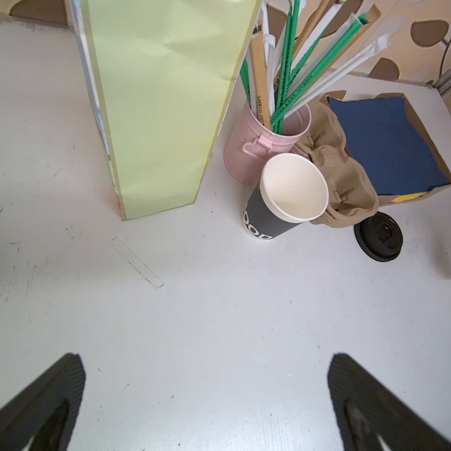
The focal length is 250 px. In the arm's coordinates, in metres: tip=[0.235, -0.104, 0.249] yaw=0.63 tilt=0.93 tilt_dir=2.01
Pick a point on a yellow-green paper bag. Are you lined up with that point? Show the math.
Yellow-green paper bag: pixel (162, 50)
Spot straight below the gripper: (156, 358)
Error right in the image ≈ -0.028 m (measured parallel to the ground, though from here the point appears right of the landing spot)
Error up in the image ≈ 0.169 m
Image right, in the arm's axes = (cos(yaw), sin(yaw)) = (cos(0.63), sin(0.63)) = (0.808, 0.589)
Image up, in the arm's axes = (-sin(yaw), cos(yaw)) = (-0.589, 0.808)
Move = error right · image right + error up · image up = -0.028 · (0.808, 0.589) + 0.169 · (-0.589, 0.808) = (-0.122, 0.120) m
New position = tip + move = (0.235, -0.104) + (-0.122, 0.120) = (0.113, 0.016) m
Length of the move = √((-0.122)² + 0.120²) = 0.171 m
Lined up (within 0.02 m)? 0.171 ≥ 0.02, so no
